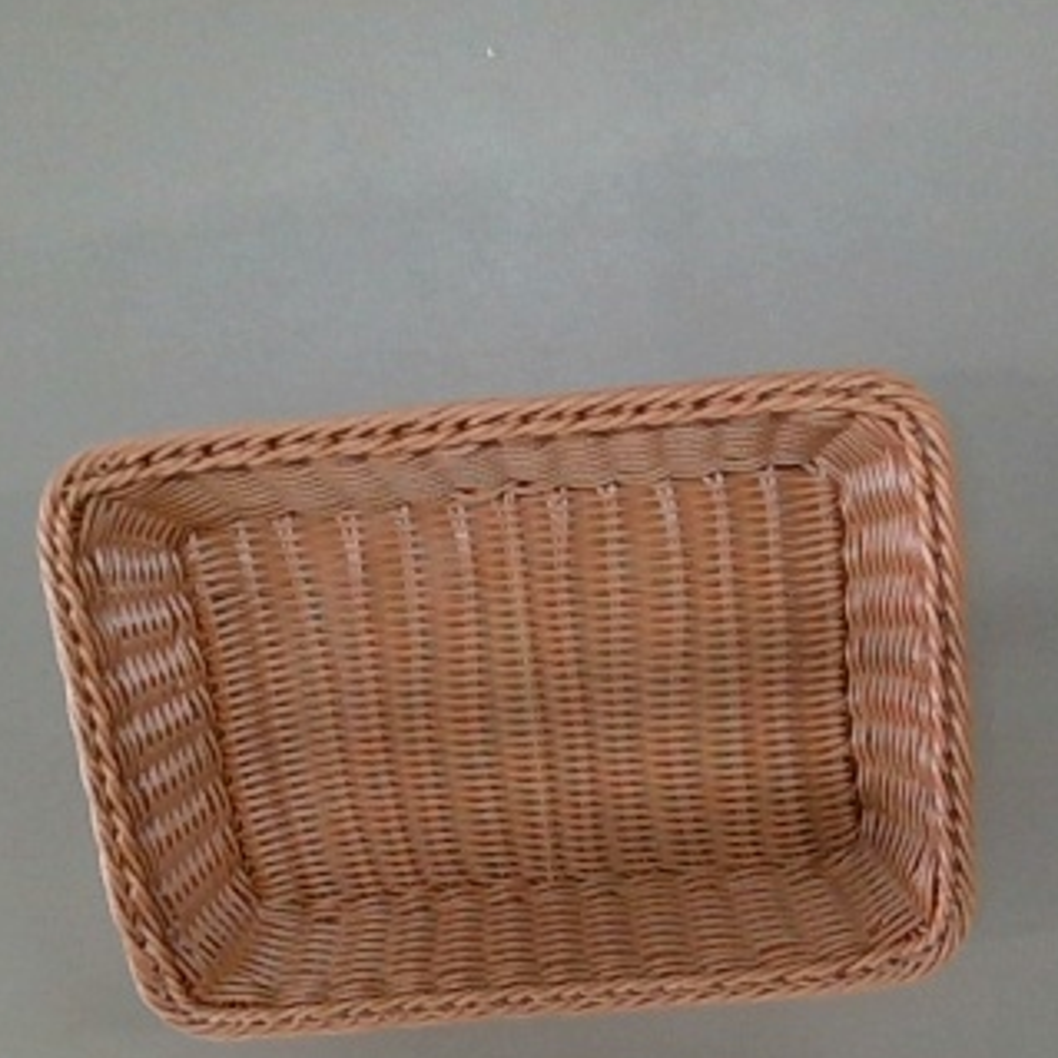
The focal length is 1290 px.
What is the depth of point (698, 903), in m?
0.548
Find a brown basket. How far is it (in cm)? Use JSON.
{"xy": [489, 708], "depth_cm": 54.8}
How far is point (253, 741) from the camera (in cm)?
55.2
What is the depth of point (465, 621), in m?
0.540
